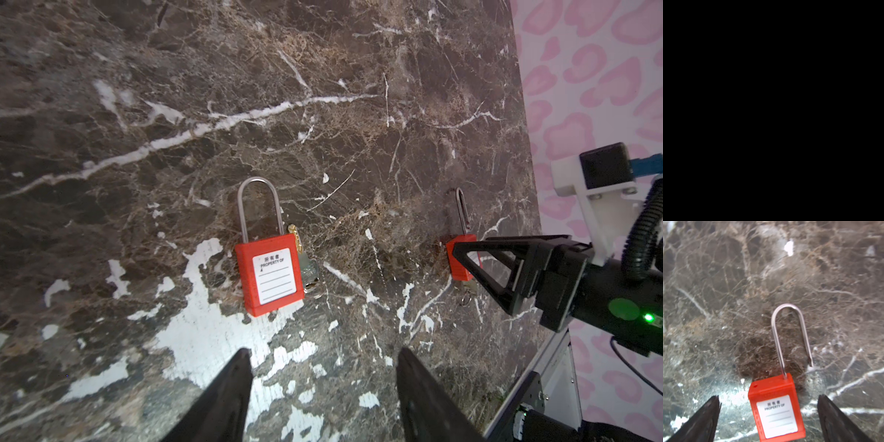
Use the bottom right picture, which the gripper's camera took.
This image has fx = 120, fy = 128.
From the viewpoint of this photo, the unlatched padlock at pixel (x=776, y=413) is 10.0 centimeters away.
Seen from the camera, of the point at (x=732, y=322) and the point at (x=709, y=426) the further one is the point at (x=732, y=322).
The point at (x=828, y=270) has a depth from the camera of 10.9 centimeters.
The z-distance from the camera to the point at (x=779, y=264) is 10.8 centimeters.
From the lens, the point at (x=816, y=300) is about 11.2 centimeters away.
